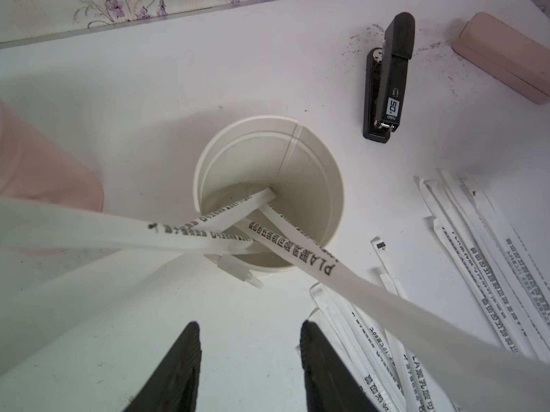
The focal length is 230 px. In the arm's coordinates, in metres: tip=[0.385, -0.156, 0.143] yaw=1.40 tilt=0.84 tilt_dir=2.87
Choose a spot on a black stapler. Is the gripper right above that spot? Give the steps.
Black stapler: at (387, 63)
Going straight down, the gripper lands at: (241, 313)
Offset right in the image ≈ 0.172 m
Offset up in the image ≈ 0.265 m
Image right, in the arm's axes = (cos(yaw), sin(yaw)) = (cos(1.40), sin(1.40)) = (0.170, 0.985)
Image up, in the arm's axes = (-sin(yaw), cos(yaw)) = (-0.985, 0.170)
Move = offset right · image right + offset up · image up = 0.172 · (0.170, 0.985) + 0.265 · (-0.985, 0.170) = (-0.232, 0.214) m
Goal = tip + move = (0.385, -0.156) + (-0.232, 0.214) = (0.153, 0.058) m
Distance to move = √((-0.232)² + 0.214²) = 0.316 m
Lined up (within 0.02 m)? 0.316 ≥ 0.02, so no
